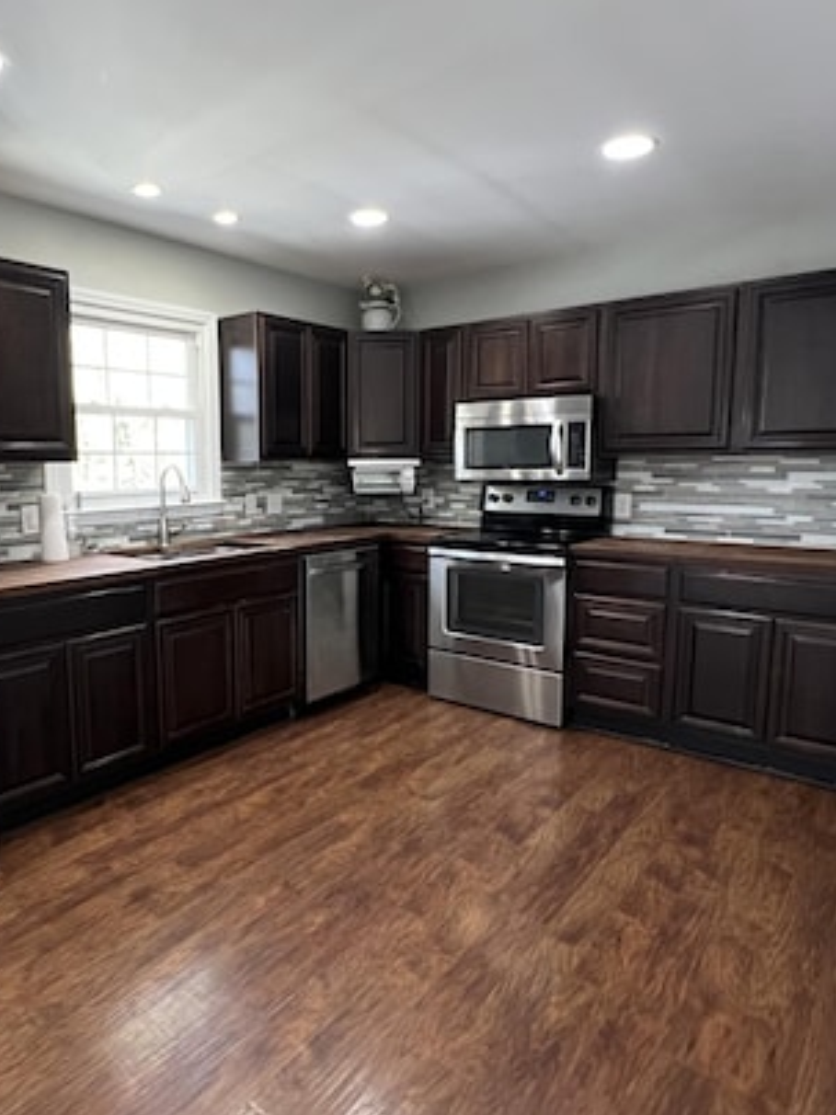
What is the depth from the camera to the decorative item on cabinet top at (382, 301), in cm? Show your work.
Edges: (380, 277), (380, 332)
Physical size parallel to the image plane ≈ 34.9 cm
Apparent size = 332 − 277 = 55 px
Focal length ≈ 730 px
Distance = focal length × physical size / apparent size = 730 × 34.9 / 55 = 463.2 cm
